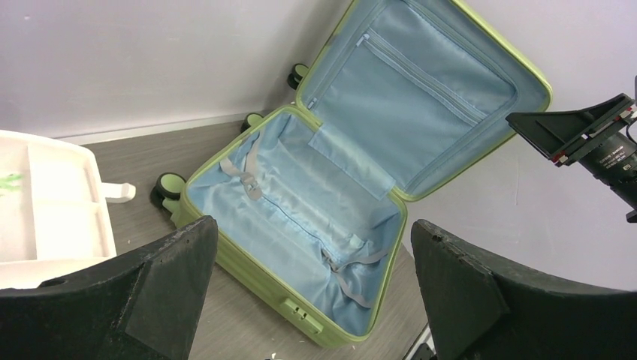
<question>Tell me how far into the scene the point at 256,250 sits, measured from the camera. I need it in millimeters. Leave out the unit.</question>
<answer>664</answer>
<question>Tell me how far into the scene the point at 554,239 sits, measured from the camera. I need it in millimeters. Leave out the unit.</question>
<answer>732</answer>
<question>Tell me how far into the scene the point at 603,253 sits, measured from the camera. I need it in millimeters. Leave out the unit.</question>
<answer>686</answer>
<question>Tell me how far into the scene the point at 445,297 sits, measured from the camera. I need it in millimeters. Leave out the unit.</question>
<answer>107</answer>
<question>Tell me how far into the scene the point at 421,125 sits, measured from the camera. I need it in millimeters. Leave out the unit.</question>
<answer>733</answer>
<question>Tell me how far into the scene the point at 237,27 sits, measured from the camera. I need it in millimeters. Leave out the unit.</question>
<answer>633</answer>
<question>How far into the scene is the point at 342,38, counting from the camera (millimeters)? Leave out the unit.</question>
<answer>700</answer>
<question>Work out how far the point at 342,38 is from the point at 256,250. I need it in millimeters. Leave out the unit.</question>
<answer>487</answer>
